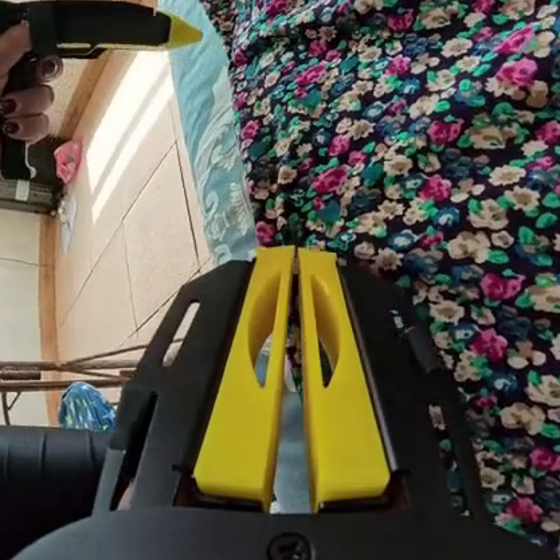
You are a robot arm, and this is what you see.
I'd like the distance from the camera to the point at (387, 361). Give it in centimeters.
About 8.1 centimeters
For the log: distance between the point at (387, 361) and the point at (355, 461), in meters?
About 0.025 meters
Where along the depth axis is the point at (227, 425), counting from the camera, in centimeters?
About 7.0 centimeters
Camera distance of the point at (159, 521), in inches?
About 1.9 inches
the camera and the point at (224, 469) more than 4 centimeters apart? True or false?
True
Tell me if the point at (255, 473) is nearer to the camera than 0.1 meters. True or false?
True
